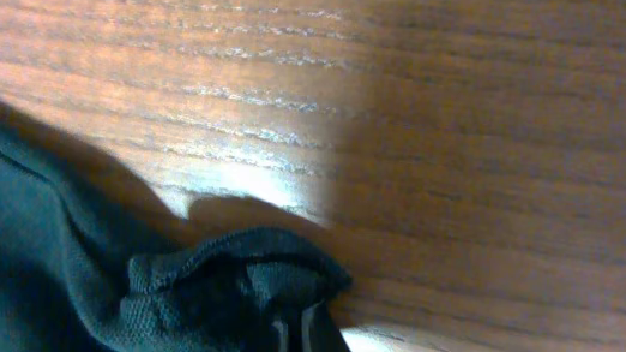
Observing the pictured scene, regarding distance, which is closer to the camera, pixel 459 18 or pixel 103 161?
pixel 459 18

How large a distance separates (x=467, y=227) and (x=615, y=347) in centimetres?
4.2

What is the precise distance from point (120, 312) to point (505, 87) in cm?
10.8

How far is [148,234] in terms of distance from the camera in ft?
0.335

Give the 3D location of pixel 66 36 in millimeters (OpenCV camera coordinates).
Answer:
(-62, -35, 95)

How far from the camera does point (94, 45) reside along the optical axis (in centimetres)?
9.4

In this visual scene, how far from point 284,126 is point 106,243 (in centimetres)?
5.9

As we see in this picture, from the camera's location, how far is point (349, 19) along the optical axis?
83 millimetres

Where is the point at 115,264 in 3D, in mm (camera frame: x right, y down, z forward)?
(-54, 24, 103)

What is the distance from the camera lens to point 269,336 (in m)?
0.073

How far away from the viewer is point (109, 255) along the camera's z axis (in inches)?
4.02

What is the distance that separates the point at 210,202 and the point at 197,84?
29 millimetres

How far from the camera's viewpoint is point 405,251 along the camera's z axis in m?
0.091

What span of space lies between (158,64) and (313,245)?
58 mm

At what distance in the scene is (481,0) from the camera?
0.254 feet

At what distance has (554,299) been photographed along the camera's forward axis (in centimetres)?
8.8

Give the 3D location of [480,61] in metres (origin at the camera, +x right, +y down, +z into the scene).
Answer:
(0.033, -0.023, 0.080)

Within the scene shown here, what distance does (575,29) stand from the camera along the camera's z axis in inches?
2.99

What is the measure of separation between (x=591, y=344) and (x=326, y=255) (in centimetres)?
6.2
